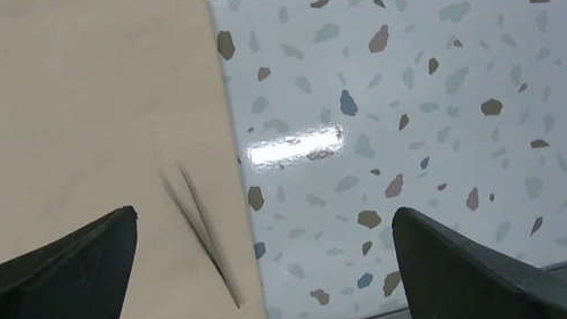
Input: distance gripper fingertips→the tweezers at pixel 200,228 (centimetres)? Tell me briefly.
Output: Roughly 21.3 cm.
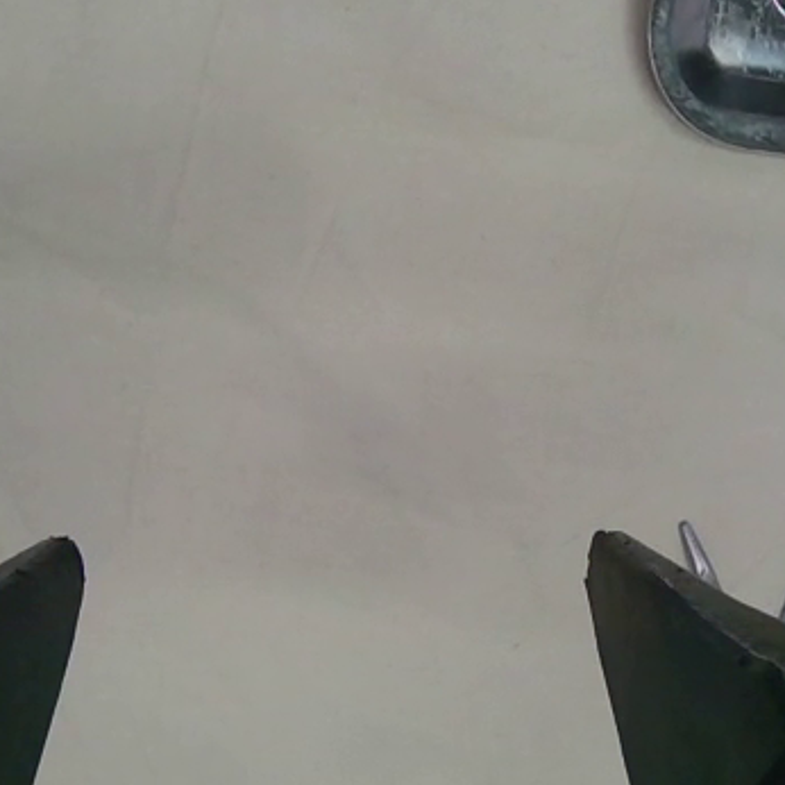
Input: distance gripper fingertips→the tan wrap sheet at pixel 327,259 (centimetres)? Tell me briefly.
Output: Roughly 14.2 cm.
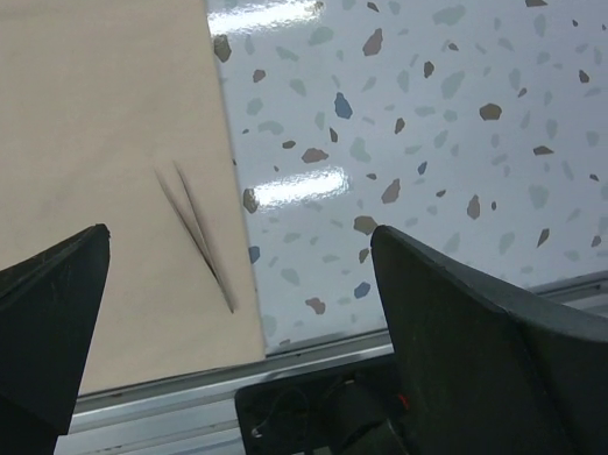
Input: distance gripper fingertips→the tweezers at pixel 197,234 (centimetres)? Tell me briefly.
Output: Roughly 22.0 cm.
